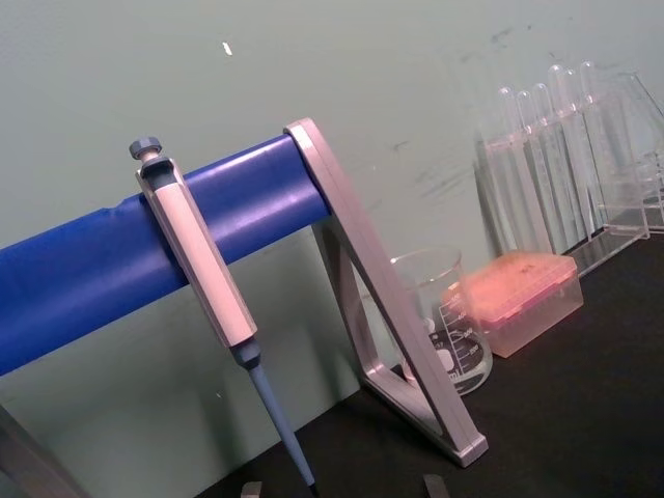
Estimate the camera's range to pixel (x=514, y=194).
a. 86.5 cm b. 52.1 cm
b
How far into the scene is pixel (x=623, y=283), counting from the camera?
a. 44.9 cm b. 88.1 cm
a
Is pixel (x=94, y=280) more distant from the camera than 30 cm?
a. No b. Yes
a
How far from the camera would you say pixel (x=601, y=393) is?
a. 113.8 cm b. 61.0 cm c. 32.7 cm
c
